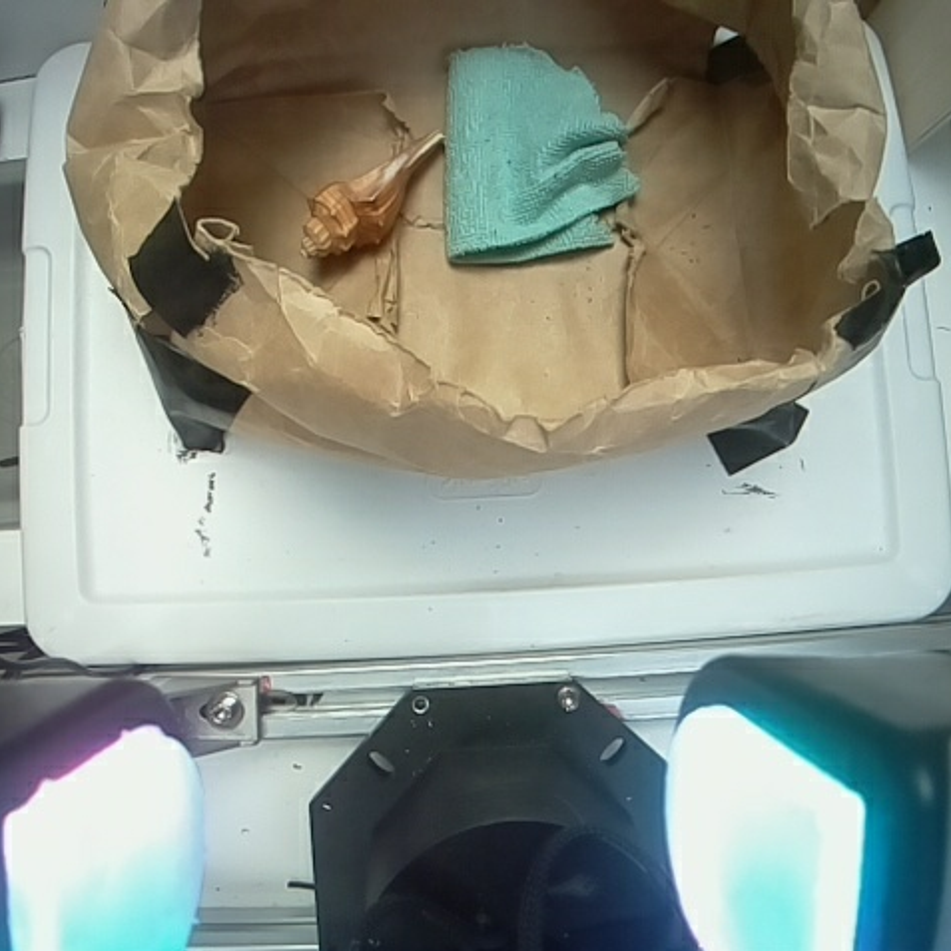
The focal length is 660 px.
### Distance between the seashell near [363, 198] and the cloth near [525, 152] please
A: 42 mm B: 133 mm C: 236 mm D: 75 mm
D

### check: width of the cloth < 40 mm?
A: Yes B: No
B

